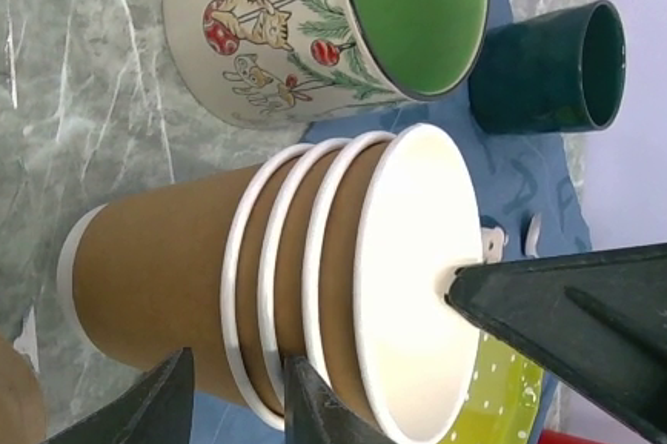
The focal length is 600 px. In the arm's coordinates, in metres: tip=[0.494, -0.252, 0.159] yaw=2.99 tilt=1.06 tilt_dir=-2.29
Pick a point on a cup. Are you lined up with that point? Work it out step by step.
Cup: at (547, 76)
Spot straight below the gripper: (17, 322)
Error right in the picture: about 0.336 m
Error up in the picture: about 0.159 m
Picture right, in the arm's axes = (cos(yaw), sin(yaw)) = (cos(2.99), sin(2.99)) = (-0.989, 0.151)
Picture up, in the arm's axes = (-sin(yaw), cos(yaw)) = (-0.151, -0.989)
Move = error right * picture right + error up * picture up = 0.336 * (-0.989, 0.151) + 0.159 * (-0.151, -0.989) = (-0.356, -0.107) m
New position = tip + move = (0.494, -0.252) + (-0.356, -0.107) = (0.138, -0.359) m
Length of the move = sqrt((-0.356)^2 + (-0.107)^2) = 0.372 m
Lined up (within 0.02 m)? 0.372 >= 0.02, so no
